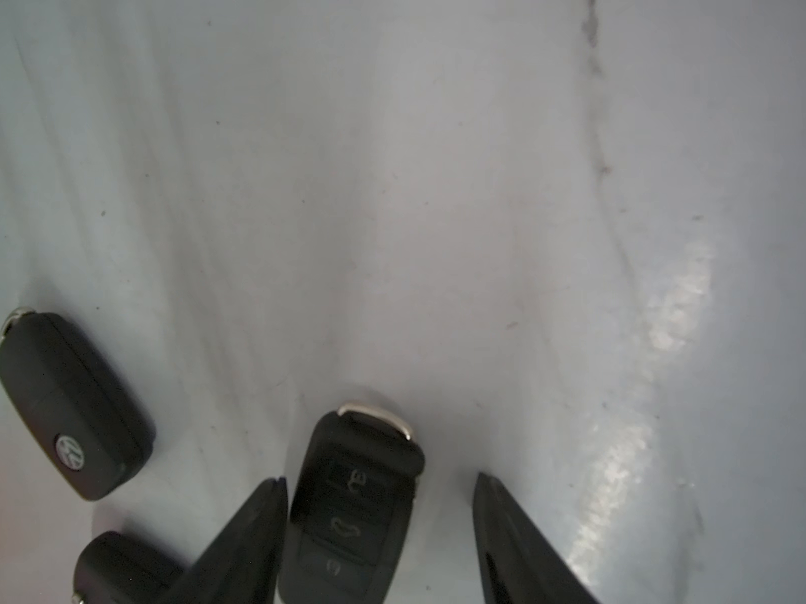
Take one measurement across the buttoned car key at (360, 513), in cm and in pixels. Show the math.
True size: about 3.2 cm
Edge pixels: (294, 496), (407, 525)
Size in the image = sqrt((407 - 294)^2 + (525 - 496)^2) = 117 px
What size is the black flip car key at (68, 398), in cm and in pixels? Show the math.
True size: about 6.8 cm
Edge pixels: (11, 315), (125, 480)
Size in the image = sqrt((125 - 11)^2 + (480 - 315)^2) = 201 px
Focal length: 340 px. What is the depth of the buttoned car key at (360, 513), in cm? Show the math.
Distance = focal length * true size / size in the image = 340 * 3.2 / 117 = 9.3 cm
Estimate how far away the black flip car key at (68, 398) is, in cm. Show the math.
Distance = focal length * true size / size in the image = 340 * 6.8 / 201 = 11.5 cm
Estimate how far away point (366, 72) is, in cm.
8.3
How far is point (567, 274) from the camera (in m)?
0.08
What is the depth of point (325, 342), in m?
0.10
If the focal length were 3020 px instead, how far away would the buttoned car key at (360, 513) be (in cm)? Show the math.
Distance = focal length * true size / size in the image = 3020 * 3.2 / 117 = 82.6 cm
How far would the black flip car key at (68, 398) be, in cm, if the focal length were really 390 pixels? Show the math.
Distance = focal length * true size / size in the image = 390 * 6.8 / 201 = 13.2 cm
